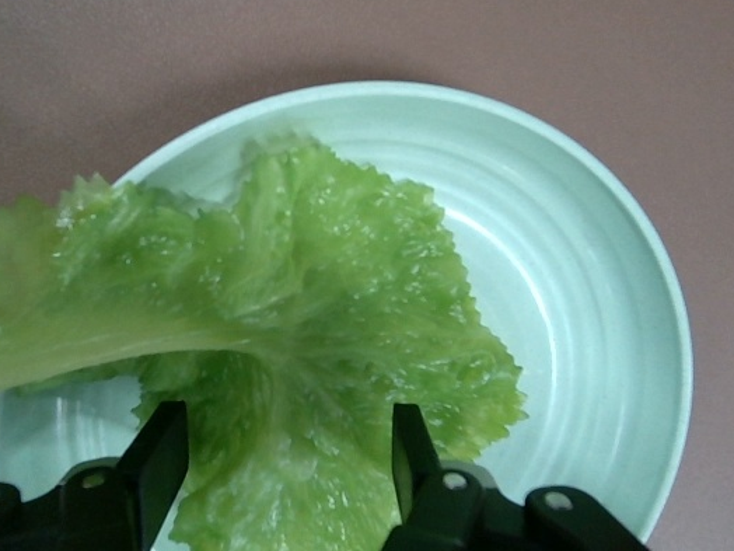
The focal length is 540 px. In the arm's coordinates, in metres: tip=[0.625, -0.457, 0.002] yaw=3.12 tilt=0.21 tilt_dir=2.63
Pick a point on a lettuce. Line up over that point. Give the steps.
Lettuce: pixel (292, 321)
Where the gripper would land: (288, 448)
Offset right in the picture ~ 0.001 m
Offset up in the picture ~ 0.046 m
Picture right, in the arm's axes = (cos(yaw), sin(yaw)) = (cos(3.12), sin(3.12)) = (-1.000, 0.022)
Picture up, in the arm's axes = (-sin(yaw), cos(yaw)) = (-0.022, -1.000)
Move = offset right * picture right + offset up * picture up = 0.001 * (-1.000, 0.022) + 0.046 * (-0.022, -1.000) = (-0.002, -0.046) m
Target = tip + move = (0.625, -0.457) + (-0.002, -0.046) = (0.623, -0.503) m
Distance to move = sqrt((-0.002)**2 + (-0.046)**2) = 0.046 m
Lined up before moving (within 0.02 m)? 0.046 >= 0.02, so no
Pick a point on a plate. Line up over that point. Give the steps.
Plate: pixel (584, 292)
Where the gripper would land: (288, 448)
Offset right in the picture ~ 0.094 m
Offset up in the picture ~ 0.043 m
Picture right, in the arm's axes = (cos(yaw), sin(yaw)) = (cos(3.12), sin(3.12)) = (-1.000, 0.022)
Picture up, in the arm's axes = (-sin(yaw), cos(yaw)) = (-0.022, -1.000)
Move = offset right * picture right + offset up * picture up = 0.094 * (-1.000, 0.022) + 0.043 * (-0.022, -1.000) = (-0.095, -0.041) m
Target = tip + move = (0.625, -0.457) + (-0.095, -0.041) = (0.530, -0.498) m
Distance to move = sqrt((-0.095)**2 + (-0.041)**2) = 0.103 m
Lined up before moving (within 0.02 m)? 0.103 >= 0.02, so no
